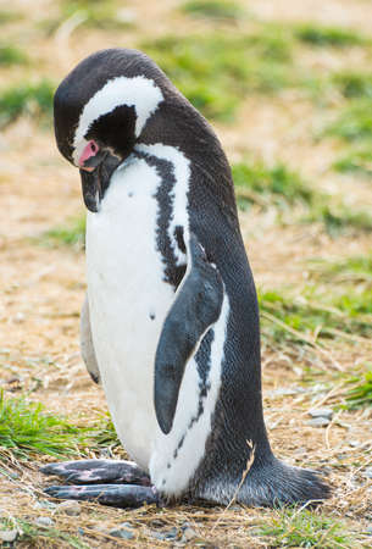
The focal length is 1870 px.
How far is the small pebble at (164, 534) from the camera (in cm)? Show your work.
Endpoints: (151, 537), (177, 533)
Real span ≈ 6.9 cm
Apparent span = √((177 - 151)² + (537 - 533)²) = 26 px
Distance = focal length · real span / apparent span = 1870 · 6.9 / 26 = 496.3 cm
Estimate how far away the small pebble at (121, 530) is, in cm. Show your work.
Endpoints: (109, 532), (133, 531)
Real span ≈ 6.3 cm
Apparent span = √((133 - 109)² + (532 - 531)²) = 24 px
Distance = focal length · real span / apparent span = 1870 · 6.3 / 24 = 490.9 cm
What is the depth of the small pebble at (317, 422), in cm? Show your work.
Endpoints: (307, 421), (330, 421)
Real span ≈ 8.1 cm
Apparent span = 330 - 307 = 23 px
Distance = focal length · real span / apparent span = 1870 · 8.1 / 23 = 658.6 cm
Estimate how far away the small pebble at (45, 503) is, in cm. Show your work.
Endpoints: (35, 503), (56, 504)
Real span ≈ 5.6 cm
Apparent span = √((56 - 35)² + (504 - 503)²) = 21 px
Distance = focal length · real span / apparent span = 1870 · 5.6 / 21 = 498.7 cm
